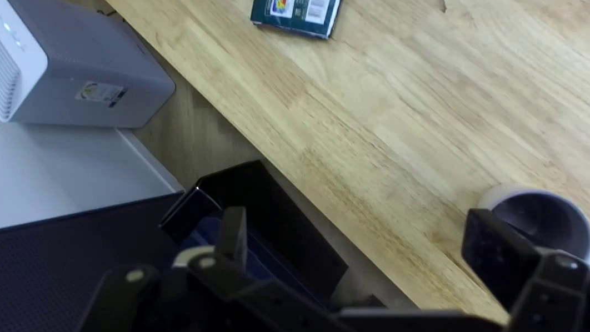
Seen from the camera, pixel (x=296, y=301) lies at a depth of 0.09 m.
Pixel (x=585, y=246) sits 0.34 m from the camera.
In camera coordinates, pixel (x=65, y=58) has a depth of 1.00 m.
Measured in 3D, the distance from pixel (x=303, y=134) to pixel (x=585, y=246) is 0.32 m.
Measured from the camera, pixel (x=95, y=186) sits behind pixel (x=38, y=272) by 0.37 m.
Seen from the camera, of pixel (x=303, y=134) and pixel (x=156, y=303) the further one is pixel (x=303, y=134).
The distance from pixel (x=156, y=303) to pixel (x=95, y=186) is 1.18 m.
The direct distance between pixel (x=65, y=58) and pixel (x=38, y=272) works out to 0.53 m.
